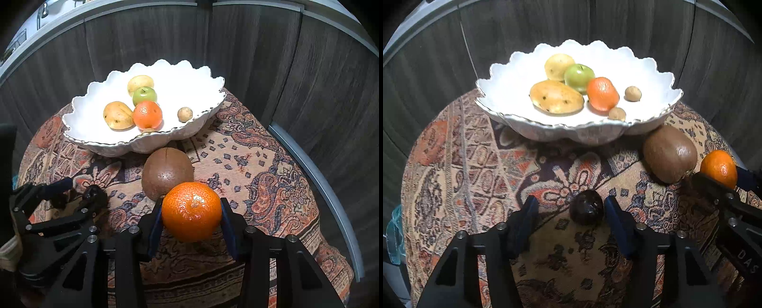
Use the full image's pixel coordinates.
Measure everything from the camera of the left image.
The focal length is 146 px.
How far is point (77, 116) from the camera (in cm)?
19.2
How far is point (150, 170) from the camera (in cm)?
13.8
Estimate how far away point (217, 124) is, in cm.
24.3
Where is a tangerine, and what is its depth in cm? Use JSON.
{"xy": [192, 210], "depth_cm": 9.0}
